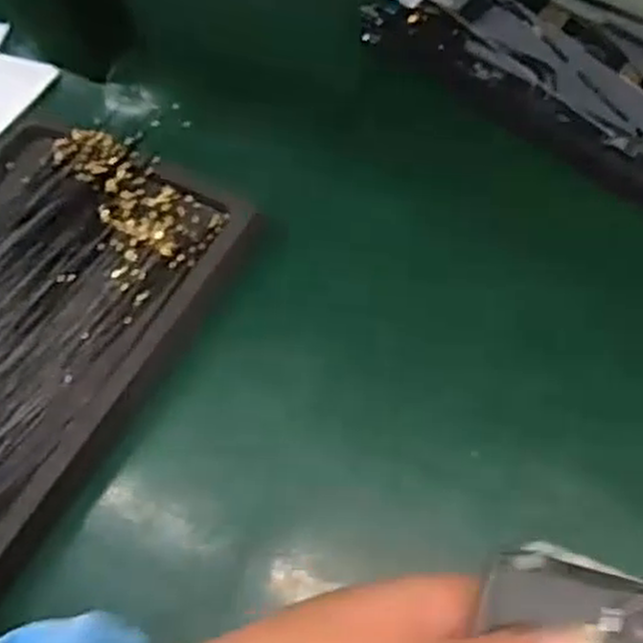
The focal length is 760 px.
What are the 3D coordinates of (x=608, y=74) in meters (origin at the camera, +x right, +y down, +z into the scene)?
(0.167, -0.143, 0.427)

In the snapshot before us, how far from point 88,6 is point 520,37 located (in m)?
0.245

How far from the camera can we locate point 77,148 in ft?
1.471

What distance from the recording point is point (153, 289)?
415 millimetres

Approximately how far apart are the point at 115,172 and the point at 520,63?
0.234 metres

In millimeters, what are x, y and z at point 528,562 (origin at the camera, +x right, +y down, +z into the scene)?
(66, 77, 233)

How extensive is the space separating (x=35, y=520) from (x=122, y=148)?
201 mm

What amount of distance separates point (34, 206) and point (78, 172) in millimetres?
28

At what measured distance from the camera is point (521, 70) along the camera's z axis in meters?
0.436

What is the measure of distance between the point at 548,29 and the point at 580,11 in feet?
0.085

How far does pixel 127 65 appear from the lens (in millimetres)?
492

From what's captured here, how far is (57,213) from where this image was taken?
1.435ft

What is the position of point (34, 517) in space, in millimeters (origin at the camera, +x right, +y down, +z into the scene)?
(-123, 88, 363)

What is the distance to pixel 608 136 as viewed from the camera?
407 mm

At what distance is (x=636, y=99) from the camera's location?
418 mm

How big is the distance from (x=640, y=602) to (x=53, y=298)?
31.6 cm

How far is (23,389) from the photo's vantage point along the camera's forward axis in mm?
398

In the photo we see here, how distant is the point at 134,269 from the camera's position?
417mm
